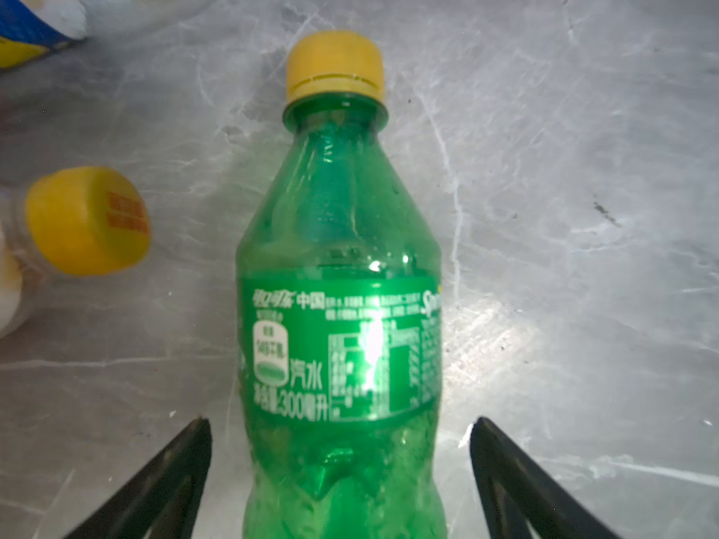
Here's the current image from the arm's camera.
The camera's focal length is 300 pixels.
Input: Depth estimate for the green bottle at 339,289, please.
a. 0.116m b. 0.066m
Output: b.
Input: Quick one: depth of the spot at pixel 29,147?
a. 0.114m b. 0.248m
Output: a.
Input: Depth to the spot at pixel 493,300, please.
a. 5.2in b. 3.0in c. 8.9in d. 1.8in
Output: a.
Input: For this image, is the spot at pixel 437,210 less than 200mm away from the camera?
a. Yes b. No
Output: a.
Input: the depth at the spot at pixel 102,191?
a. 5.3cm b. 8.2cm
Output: b.
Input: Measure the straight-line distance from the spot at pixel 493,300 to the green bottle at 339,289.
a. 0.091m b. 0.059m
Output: a.
